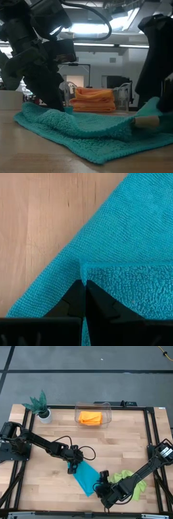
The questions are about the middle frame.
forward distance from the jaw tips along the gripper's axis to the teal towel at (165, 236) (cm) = 3
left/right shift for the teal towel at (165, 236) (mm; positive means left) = -67
